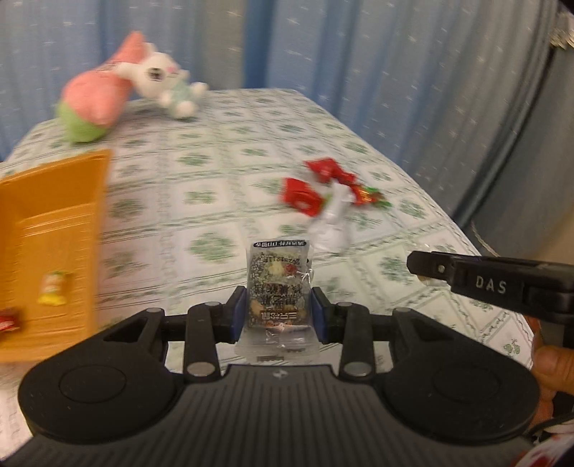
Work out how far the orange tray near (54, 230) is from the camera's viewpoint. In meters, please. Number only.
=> 0.261
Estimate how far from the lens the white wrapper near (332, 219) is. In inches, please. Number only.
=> 12.5
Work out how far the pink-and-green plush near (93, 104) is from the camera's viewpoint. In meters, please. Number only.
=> 0.345
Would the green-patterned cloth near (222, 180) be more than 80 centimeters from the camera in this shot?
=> No.
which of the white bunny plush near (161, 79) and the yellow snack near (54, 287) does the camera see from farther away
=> white bunny plush
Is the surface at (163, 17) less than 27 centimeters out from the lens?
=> No.
